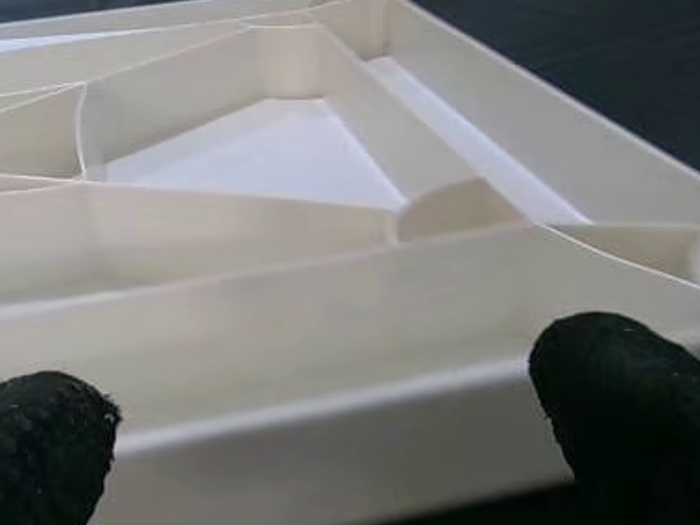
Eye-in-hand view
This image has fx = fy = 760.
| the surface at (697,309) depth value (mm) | 136 |
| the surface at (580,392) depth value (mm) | 92 |
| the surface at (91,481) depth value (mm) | 87 |
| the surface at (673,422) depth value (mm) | 78 |
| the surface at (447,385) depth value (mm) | 124 |
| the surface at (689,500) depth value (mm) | 74 |
